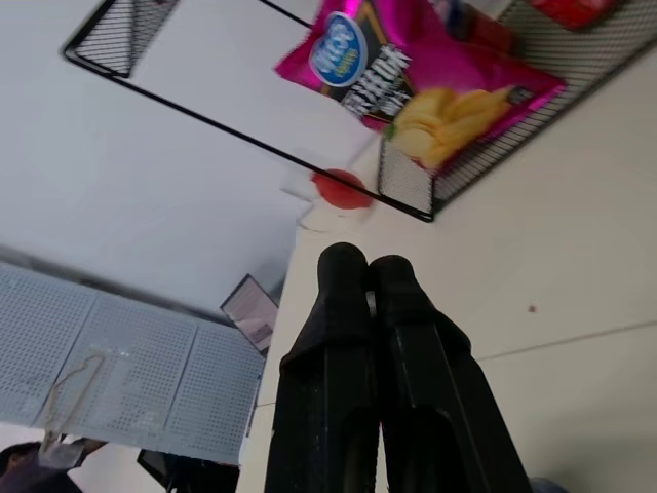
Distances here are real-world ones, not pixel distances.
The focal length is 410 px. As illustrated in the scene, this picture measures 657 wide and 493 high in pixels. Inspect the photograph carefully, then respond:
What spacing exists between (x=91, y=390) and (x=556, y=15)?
1653mm

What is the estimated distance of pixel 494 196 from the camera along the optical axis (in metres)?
0.34

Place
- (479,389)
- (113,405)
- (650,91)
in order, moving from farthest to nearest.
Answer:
(113,405)
(650,91)
(479,389)

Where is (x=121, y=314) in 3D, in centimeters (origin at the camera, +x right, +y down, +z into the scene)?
(-78.4, 27.2, 154.8)

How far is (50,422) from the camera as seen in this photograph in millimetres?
1327

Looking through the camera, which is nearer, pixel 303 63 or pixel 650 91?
pixel 650 91

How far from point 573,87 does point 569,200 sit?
0.308 ft

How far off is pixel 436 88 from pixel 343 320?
0.961ft

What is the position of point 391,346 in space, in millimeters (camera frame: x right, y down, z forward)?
(11, 17, 68)

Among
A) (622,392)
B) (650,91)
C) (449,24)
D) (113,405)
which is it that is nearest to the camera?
(622,392)

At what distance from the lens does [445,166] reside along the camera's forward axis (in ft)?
1.30

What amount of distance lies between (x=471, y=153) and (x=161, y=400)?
1512mm

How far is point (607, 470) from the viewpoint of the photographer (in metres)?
0.19

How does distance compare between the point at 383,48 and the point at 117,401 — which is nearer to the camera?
the point at 383,48

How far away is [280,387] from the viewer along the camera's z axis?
2.62 inches

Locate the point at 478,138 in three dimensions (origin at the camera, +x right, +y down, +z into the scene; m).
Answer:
(0.138, -0.095, 0.357)

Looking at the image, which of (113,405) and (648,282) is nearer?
(648,282)

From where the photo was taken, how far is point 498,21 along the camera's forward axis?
41.4cm

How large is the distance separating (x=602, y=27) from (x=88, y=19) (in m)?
0.37

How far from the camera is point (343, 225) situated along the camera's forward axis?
0.66 m

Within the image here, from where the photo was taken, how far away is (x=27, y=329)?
1388 millimetres

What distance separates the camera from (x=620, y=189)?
0.780 ft

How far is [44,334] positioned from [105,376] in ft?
0.84
